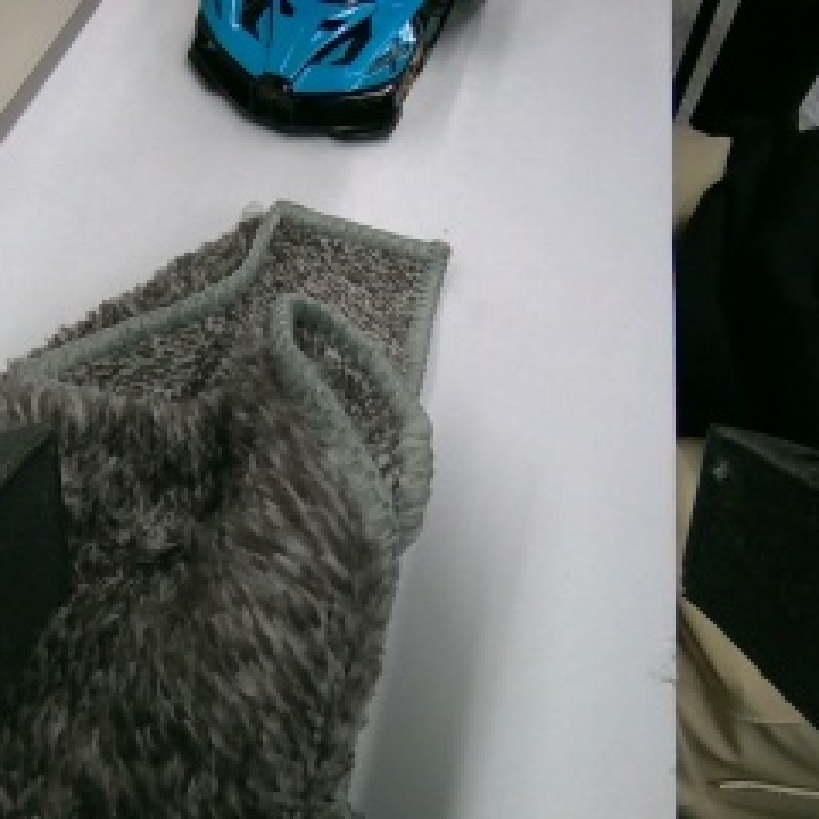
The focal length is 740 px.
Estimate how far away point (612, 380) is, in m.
0.193
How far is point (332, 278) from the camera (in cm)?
19.0
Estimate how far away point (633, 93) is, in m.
0.242
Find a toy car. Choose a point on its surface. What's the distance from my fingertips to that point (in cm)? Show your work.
Where the fingertips would meet: pixel (373, 458), depth: about 11.4 cm
Toy car: pixel (312, 59), depth: about 20.7 cm
Ahead = object depth - fingertip depth = 20.7 - 11.4 = 9.3 cm
Right of the fingertips: about -0.9 cm
Down from the fingertips: about -10.6 cm
Straight-line distance = sqrt(ahead^2 + right^2 + down^2) = sqrt(9.3^2 + (-0.9)^2 + (-10.6)^2) = 14.1 cm
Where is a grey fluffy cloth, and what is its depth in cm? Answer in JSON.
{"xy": [226, 387], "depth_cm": 14.0}
